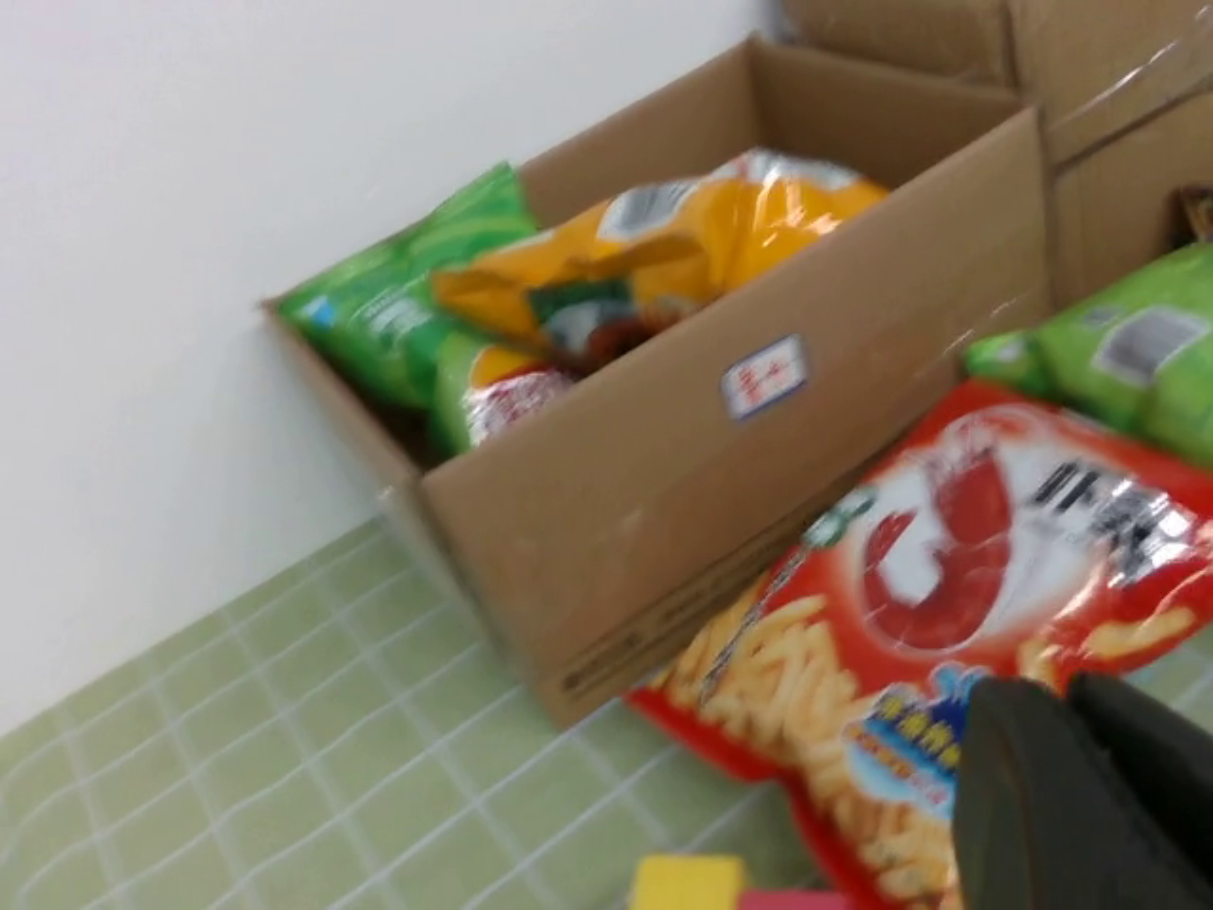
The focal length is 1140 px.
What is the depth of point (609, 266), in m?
0.441
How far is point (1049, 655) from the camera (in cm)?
36.8
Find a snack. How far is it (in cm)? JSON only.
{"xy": [1026, 541], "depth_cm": 39.6}
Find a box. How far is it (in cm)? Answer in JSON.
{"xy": [613, 520], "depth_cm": 44.7}
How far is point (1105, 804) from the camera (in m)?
0.085
